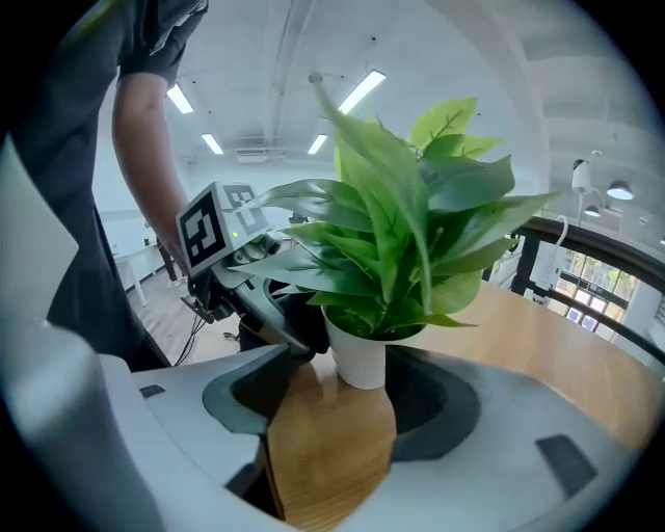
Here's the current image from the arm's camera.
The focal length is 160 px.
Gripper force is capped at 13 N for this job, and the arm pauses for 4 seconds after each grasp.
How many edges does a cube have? A cube has 12 edges.
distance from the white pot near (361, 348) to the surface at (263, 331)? Roughly 0.096 m in a straight line.
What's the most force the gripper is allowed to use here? The gripper may use at most 13 N.
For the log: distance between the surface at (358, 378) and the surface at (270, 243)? approx 0.183 m
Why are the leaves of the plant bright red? The leaves aren't red; they're green.
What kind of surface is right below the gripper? It's a smooth wooden tabletop with a light brown finish.
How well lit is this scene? Brightly lit, with ceiling lights on
